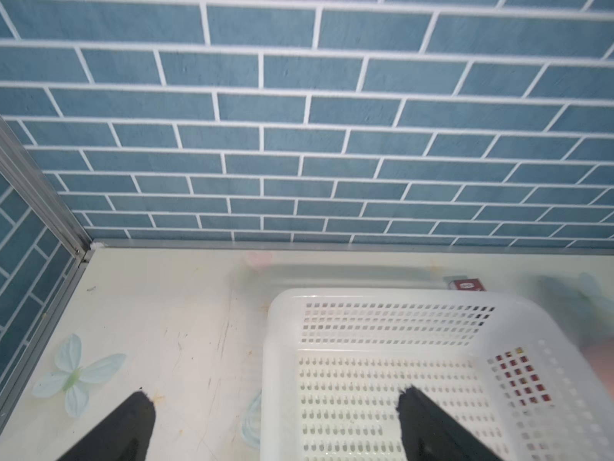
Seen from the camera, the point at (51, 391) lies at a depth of 29 centimetres.
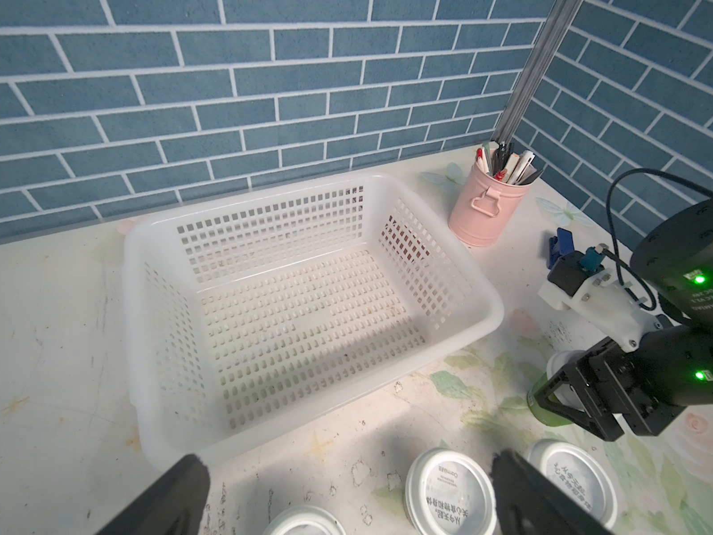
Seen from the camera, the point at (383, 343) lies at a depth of 39 centimetres.
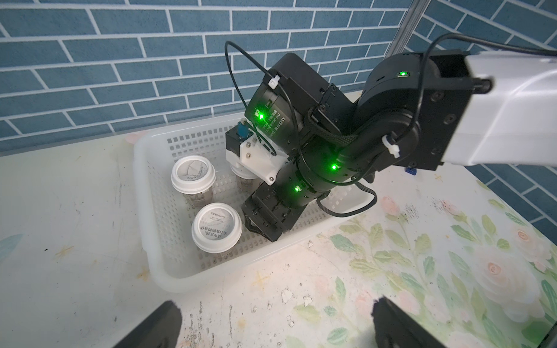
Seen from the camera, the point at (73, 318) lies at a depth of 27 centimetres.
